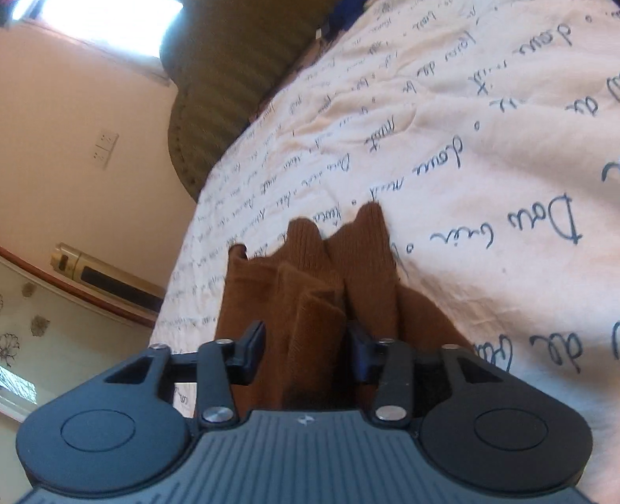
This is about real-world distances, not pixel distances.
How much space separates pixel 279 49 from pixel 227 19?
0.265 meters

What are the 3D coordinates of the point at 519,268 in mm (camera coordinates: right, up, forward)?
(86, -6, 99)

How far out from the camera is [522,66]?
11.6 cm

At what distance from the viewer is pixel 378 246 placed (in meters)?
0.165

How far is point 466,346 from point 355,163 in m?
0.200

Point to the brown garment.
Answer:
(321,294)

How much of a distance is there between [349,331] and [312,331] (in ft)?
0.052

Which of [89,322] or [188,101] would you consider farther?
[89,322]

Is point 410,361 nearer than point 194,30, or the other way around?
point 410,361

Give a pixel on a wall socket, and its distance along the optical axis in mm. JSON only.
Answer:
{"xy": [103, 154], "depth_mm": 1003}

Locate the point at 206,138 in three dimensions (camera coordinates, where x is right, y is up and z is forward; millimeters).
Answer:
(-420, 464, 1091)

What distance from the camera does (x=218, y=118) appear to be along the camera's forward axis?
1066 millimetres

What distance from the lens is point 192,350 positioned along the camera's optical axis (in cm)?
41.6

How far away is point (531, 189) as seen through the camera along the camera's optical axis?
104 mm

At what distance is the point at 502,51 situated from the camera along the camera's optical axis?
13.2cm

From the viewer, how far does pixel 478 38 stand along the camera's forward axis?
157 millimetres

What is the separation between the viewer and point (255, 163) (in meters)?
0.535

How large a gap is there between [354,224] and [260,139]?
430mm

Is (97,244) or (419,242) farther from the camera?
(97,244)

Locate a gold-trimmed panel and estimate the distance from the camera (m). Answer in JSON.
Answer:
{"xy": [108, 282], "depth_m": 1.027}
